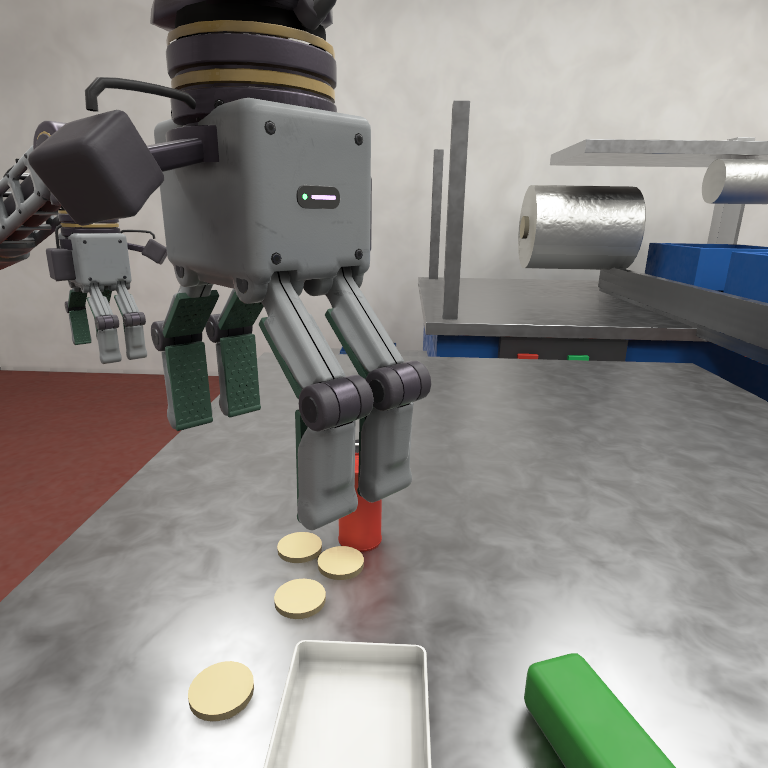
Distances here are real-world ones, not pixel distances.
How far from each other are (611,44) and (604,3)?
250 millimetres

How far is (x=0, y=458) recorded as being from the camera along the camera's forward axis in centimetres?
288.8

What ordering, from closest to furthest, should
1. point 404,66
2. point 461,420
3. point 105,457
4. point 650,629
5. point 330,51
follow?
point 330,51, point 650,629, point 461,420, point 105,457, point 404,66

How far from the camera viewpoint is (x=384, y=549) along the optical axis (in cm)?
72.5

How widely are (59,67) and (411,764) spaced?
480.8 centimetres

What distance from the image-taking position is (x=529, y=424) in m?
1.173

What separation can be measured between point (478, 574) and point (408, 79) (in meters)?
3.836

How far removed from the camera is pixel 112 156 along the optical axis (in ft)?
0.494

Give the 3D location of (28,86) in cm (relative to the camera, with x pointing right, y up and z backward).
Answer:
(-256.7, 214.8, -380.5)

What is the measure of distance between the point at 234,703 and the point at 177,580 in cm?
21.6

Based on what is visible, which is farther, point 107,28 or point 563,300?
point 107,28

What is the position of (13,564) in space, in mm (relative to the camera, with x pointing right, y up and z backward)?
(-1424, -694, -2025)

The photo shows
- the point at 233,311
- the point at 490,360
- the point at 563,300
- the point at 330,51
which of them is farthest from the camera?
the point at 563,300

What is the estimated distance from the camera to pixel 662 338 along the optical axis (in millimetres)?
2062

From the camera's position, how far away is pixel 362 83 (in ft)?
12.166

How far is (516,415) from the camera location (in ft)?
4.021

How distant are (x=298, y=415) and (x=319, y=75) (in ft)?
0.408

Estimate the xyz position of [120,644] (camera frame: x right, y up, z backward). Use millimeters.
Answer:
(-279, -276, -558)

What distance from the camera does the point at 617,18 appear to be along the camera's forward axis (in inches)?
138.85

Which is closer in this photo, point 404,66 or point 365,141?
point 365,141

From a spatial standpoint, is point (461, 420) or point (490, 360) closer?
point (461, 420)

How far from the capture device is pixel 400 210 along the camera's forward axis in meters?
3.954

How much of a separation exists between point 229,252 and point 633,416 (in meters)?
1.226
